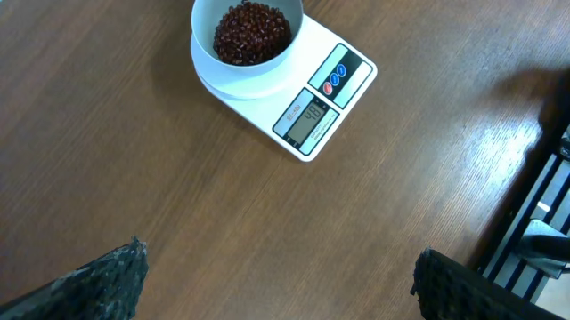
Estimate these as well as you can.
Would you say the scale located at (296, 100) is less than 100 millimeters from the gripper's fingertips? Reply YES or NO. NO
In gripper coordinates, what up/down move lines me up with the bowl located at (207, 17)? Up by 2.9 inches
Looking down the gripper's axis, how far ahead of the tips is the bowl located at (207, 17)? About 11.8 inches
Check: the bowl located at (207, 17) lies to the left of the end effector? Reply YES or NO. YES
